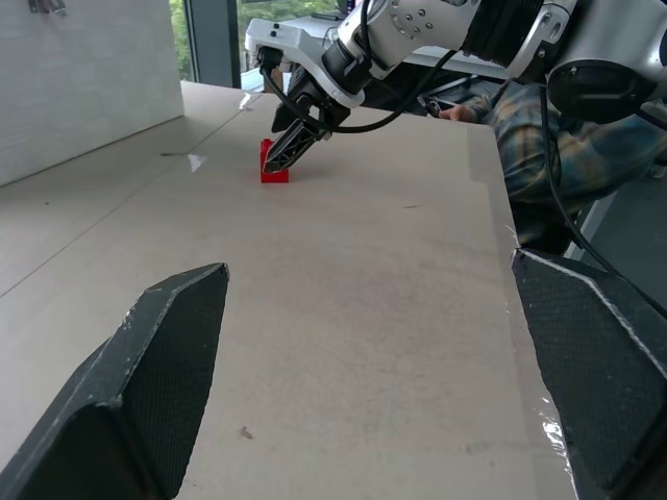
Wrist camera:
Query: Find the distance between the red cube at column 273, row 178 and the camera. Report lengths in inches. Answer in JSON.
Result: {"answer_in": 17.4}
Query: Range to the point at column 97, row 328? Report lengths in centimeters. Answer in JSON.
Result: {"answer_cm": 27.4}
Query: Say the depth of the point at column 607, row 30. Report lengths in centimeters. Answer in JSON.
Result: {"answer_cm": 28.2}
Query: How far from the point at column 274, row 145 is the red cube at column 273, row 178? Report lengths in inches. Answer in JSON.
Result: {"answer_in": 1.6}
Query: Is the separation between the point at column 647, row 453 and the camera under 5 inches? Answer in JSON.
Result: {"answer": true}
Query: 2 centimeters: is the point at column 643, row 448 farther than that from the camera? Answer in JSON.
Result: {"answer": true}
